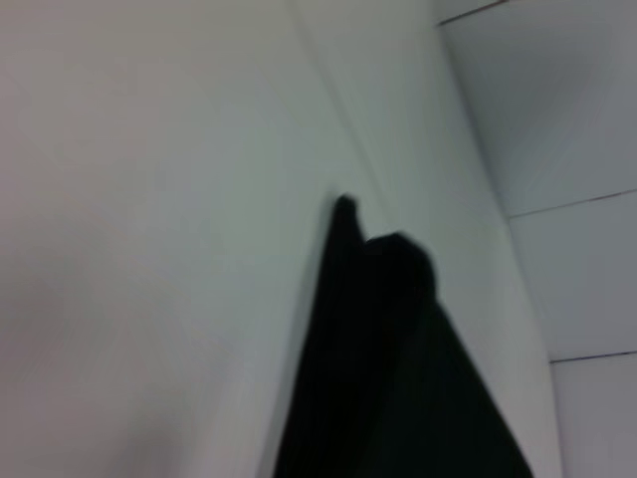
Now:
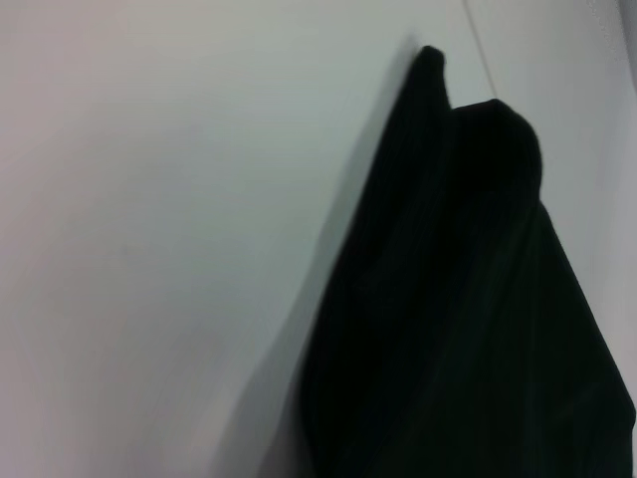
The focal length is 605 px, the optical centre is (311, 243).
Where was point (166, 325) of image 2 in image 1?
[178, 417]
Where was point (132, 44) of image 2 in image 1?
[152, 223]
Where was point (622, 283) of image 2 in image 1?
[502, 386]
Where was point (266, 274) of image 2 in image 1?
[237, 379]
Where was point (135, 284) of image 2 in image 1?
[159, 387]
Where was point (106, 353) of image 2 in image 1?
[144, 436]
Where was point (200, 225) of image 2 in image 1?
[195, 344]
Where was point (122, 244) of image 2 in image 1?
[151, 359]
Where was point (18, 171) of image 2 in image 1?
[95, 312]
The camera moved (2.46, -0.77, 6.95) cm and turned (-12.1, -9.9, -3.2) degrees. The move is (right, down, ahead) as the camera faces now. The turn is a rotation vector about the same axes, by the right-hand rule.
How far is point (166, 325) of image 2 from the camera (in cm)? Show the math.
Match in image 1: (178, 417)
Lens distortion: small
Without the rotation = (178, 417) rotated by (12.1, 9.9, 3.2) degrees = (282, 278)
Shift in x = 282 - 166 = 116 px
Pixels from centre = 282 - 311 = -29 px
Depth = (focal length * move right - pixels from centre * move ahead) / shift = (605 * 2.46 - (-29) * 6.95) / 116 = (1488.3 - (-201.55)) / 116 = 1689.85 / 116 = 14.6 cm
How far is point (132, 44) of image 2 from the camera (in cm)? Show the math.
Match in image 1: (152, 223)
Lens distortion: small
Without the rotation = (152, 223) rotated by (12.1, 9.9, 3.2) degrees = (262, 88)
Shift in x = 262 - 132 = 130 px
Pixels from centre = 262 - 311 = -49 px
Depth = (focal length * move right - pixels from centre * move ahead) / shift = (605 * 2.46 - (-49) * 6.95) / 130 = (1488.3 - (-340.55)) / 130 = 1828.85 / 130 = 14.1 cm
